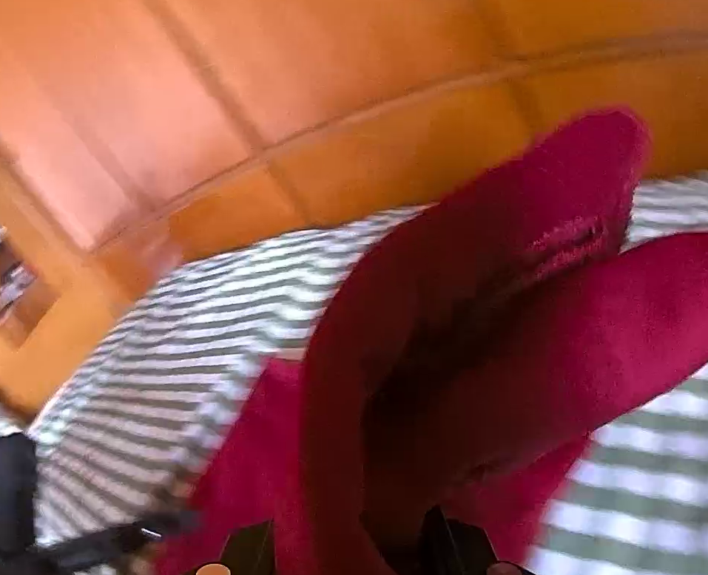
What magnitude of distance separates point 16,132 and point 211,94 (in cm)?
68.5

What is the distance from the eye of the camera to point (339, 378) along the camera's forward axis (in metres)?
0.094

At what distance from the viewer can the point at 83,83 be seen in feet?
2.233

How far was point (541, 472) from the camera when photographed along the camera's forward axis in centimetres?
21.6

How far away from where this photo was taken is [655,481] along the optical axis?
0.179m

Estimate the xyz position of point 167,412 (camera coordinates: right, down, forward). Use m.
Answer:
(-0.224, 0.141, 0.499)

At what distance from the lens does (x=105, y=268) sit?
1177mm

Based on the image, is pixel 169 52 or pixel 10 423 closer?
pixel 169 52

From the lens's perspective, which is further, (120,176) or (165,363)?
(120,176)

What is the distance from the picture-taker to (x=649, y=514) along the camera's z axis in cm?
16.9

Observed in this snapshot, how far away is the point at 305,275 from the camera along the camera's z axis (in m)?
0.553

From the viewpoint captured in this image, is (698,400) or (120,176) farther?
(120,176)

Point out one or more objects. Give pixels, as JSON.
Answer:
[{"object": "magenta garment", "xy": [476, 358]}]

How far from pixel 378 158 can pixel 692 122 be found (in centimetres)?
38.6

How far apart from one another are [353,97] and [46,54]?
25.05 inches

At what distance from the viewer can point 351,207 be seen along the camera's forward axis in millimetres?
665

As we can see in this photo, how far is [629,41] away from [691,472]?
0.390m

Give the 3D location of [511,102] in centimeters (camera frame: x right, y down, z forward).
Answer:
(16.7, -21.0, 45.3)
